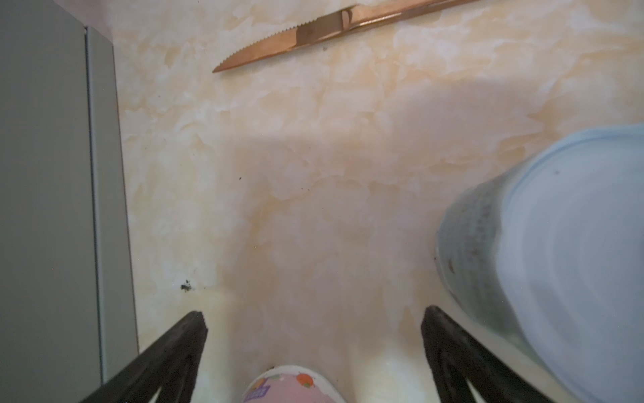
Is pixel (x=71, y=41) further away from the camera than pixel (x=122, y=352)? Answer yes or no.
Yes

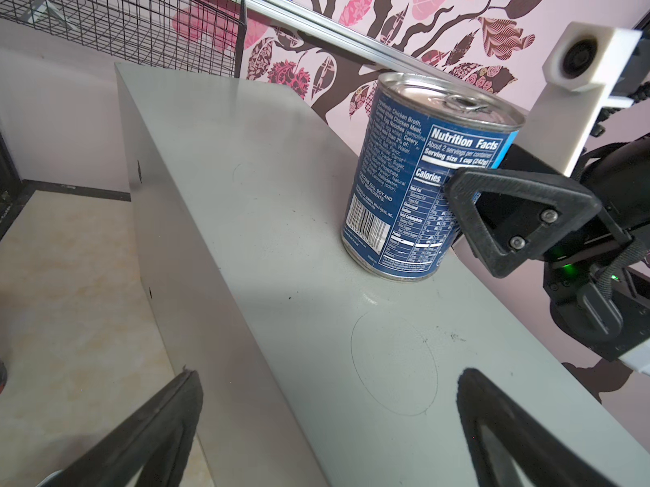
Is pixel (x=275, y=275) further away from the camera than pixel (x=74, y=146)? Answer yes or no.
No

